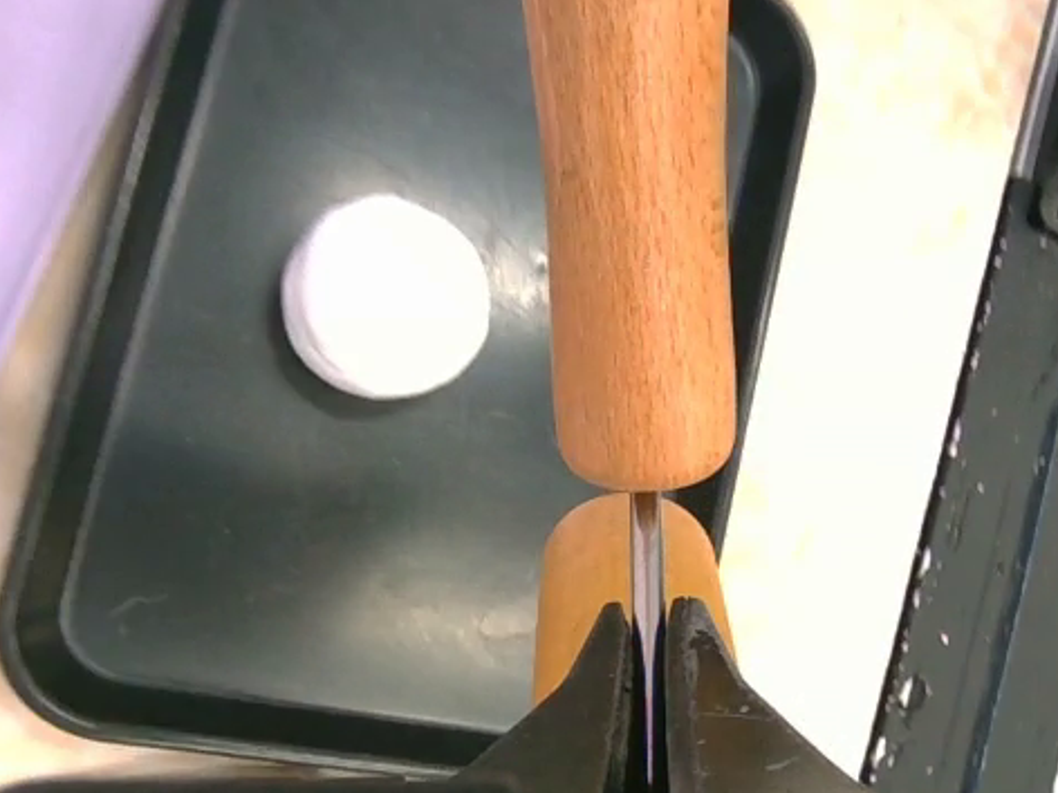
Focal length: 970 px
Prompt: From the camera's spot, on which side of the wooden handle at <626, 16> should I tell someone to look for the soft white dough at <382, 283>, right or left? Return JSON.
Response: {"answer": "left"}

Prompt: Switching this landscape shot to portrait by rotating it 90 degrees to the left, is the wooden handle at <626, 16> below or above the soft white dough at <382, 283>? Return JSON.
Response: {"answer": "above"}

